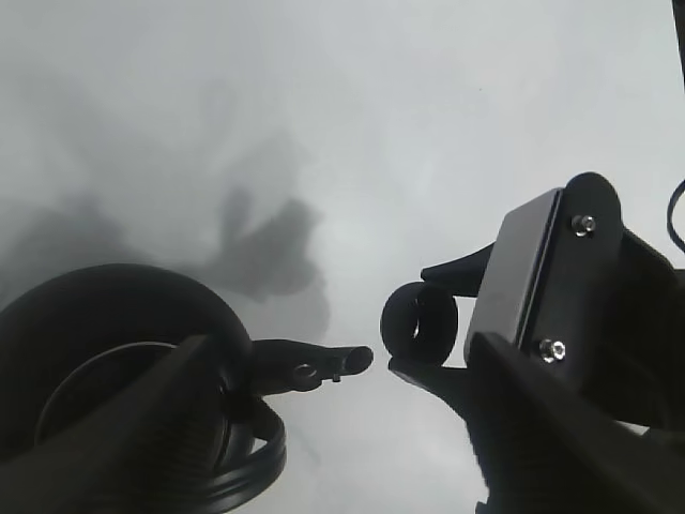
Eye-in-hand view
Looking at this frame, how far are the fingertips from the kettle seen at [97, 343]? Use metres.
0.140 m
